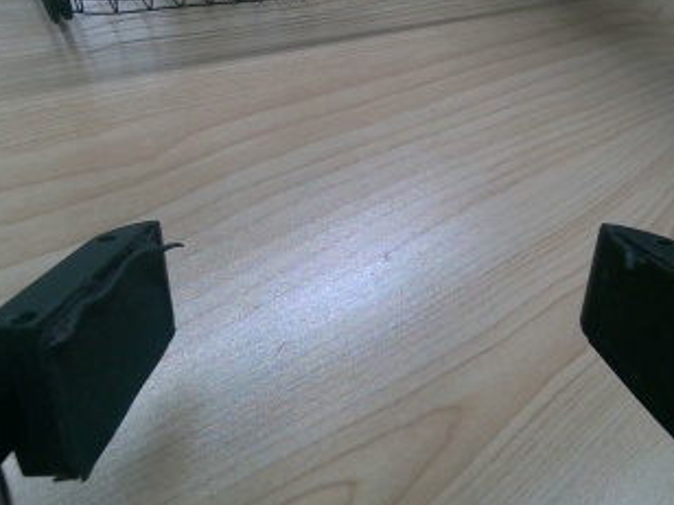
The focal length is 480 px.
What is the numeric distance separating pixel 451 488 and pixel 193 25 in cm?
20.3

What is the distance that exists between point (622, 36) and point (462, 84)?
5.97 inches

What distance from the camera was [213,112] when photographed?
182mm

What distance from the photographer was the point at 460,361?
0.15 metres

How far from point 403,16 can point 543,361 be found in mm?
187

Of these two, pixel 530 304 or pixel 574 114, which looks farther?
pixel 574 114

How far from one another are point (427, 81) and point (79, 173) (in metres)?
0.15

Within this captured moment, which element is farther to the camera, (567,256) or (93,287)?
(567,256)

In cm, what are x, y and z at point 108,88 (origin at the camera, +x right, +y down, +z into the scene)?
(-8.4, -6.1, 17.6)

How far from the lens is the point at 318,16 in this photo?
0.23 metres

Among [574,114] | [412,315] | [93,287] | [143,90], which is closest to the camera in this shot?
[93,287]

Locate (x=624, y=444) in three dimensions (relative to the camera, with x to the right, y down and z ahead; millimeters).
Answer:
(94, 63, 152)

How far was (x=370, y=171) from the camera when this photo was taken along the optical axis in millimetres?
186

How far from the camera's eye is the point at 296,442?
0.425ft

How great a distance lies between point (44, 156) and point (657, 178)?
0.27 m

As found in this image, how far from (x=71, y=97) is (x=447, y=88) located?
0.522ft

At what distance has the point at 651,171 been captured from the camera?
23.2 centimetres

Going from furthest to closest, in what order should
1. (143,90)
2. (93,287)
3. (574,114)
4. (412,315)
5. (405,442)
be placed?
(574,114) → (143,90) → (412,315) → (405,442) → (93,287)

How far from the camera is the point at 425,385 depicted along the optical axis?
0.481 feet

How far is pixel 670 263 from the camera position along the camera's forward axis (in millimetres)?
76

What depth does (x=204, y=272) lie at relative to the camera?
5.86 inches

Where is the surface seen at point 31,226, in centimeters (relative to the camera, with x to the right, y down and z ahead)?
(-9.1, -0.8, 14.3)

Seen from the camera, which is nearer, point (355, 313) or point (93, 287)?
point (93, 287)
